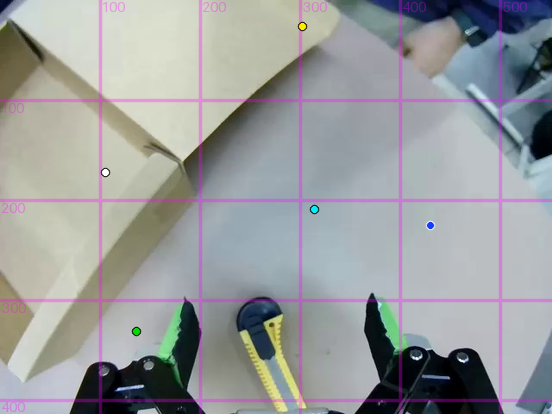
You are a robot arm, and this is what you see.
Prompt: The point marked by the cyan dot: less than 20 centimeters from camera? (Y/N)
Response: N

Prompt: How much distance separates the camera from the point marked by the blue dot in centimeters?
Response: 28.1 centimeters

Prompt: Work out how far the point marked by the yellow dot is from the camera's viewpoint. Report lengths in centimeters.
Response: 23.4 centimeters

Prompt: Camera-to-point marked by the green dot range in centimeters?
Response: 22.7 centimeters

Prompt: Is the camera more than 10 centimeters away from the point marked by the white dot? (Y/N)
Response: Y

